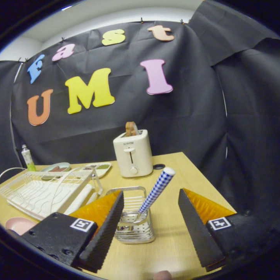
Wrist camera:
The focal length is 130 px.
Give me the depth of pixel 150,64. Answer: 68.6 centimeters
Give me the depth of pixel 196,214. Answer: 7.7 centimeters
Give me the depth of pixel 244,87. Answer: 43.0 centimeters
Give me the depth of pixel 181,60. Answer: 66.3 centimeters
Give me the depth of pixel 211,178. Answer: 78.3 centimeters
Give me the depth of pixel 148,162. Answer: 42.9 centimeters
